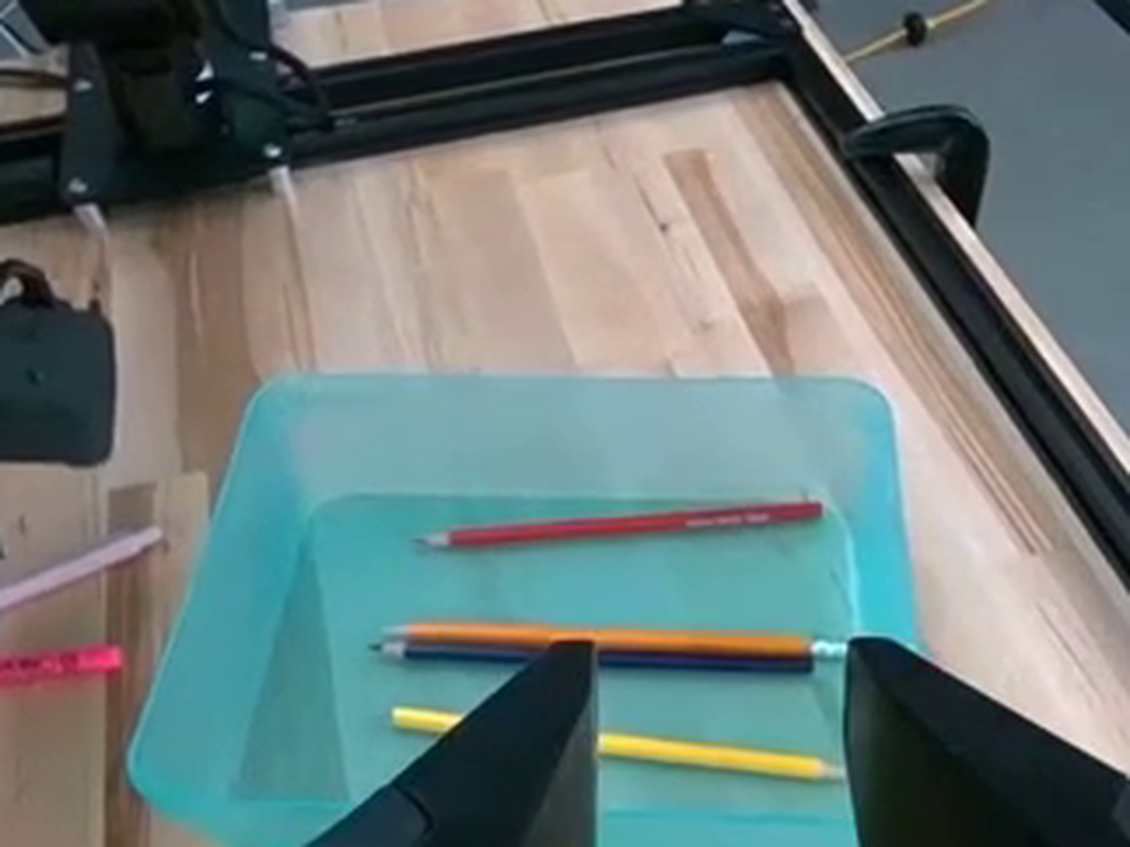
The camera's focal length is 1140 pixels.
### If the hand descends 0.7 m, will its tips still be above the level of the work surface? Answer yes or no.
no

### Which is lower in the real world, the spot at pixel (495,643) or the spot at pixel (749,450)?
It's the spot at pixel (495,643).

